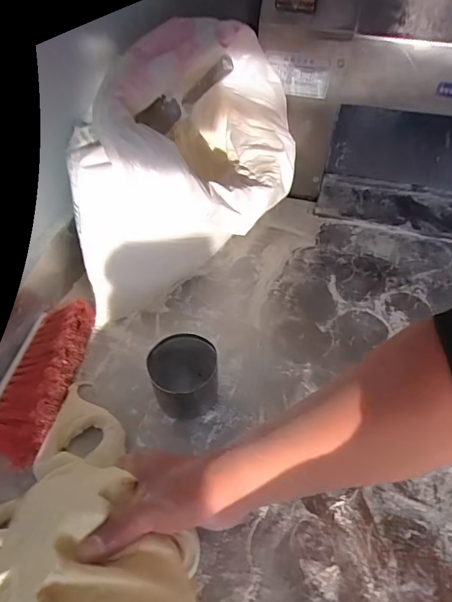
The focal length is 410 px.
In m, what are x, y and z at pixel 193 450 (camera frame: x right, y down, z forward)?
(-0.038, 0.173, 0.480)

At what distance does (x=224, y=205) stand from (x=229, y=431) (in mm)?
275

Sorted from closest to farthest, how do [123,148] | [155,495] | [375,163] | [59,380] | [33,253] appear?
[155,495] < [123,148] < [59,380] < [33,253] < [375,163]

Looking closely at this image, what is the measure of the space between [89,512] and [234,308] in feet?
1.145

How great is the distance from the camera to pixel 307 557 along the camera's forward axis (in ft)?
1.331

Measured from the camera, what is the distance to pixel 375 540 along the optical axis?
415 millimetres

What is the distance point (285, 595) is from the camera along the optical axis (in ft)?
1.268

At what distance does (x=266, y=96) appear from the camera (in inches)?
24.89

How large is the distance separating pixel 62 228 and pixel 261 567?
493 mm

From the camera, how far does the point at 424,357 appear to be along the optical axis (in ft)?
0.965

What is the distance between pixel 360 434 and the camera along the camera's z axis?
305 millimetres

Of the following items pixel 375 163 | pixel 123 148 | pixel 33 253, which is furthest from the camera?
pixel 375 163

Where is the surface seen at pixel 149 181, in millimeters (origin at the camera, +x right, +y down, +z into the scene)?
(-89, -140, 484)

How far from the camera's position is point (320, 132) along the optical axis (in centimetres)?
76.5

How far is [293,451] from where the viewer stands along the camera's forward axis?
1.057ft

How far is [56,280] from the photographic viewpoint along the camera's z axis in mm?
604

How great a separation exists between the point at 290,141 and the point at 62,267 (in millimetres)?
388

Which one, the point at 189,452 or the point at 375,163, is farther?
the point at 375,163

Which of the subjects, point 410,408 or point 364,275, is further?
point 364,275

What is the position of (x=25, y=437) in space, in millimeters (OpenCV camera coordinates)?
(-222, 151, 456)

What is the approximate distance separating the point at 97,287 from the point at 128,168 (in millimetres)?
196

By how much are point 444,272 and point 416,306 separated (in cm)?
10.3

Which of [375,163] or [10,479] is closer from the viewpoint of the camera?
[10,479]
